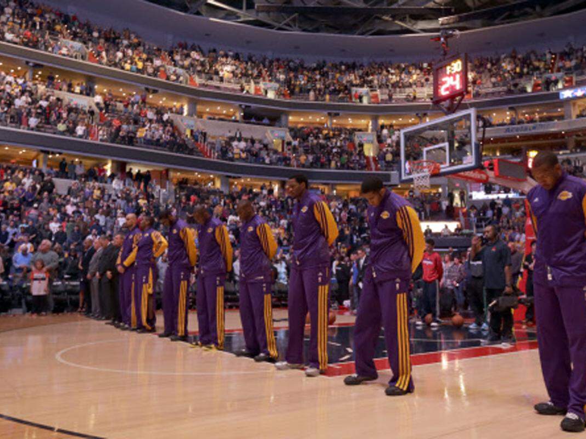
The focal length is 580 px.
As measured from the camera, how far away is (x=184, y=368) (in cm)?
653

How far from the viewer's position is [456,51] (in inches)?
1661

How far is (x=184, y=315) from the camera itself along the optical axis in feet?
30.5

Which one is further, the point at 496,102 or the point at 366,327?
the point at 496,102

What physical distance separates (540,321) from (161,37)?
40.1 metres

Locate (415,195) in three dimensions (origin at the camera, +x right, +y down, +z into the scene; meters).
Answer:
(7.26, -1.42, 34.26)

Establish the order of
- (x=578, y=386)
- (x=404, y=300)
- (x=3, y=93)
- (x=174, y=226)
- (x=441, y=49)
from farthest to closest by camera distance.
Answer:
1. (x=441, y=49)
2. (x=3, y=93)
3. (x=174, y=226)
4. (x=404, y=300)
5. (x=578, y=386)

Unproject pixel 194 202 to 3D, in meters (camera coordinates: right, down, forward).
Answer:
(-4.52, -0.80, 26.75)

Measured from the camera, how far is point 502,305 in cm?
694

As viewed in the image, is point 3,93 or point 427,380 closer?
point 427,380

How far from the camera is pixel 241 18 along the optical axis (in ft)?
131

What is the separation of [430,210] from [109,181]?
54.4ft

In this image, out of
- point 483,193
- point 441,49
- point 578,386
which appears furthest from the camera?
point 441,49

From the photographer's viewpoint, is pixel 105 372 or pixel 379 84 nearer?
pixel 105 372

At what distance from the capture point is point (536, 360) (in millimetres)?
7080

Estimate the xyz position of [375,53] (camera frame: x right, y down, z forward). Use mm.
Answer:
(6390, -12797, 44556)

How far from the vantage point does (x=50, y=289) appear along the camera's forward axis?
14.9 m

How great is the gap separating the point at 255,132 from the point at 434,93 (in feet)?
65.4

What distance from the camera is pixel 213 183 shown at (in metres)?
38.7

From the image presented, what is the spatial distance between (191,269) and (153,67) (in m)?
29.2

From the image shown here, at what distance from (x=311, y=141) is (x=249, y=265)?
109 ft

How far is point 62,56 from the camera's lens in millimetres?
31933

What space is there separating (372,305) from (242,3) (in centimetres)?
3849
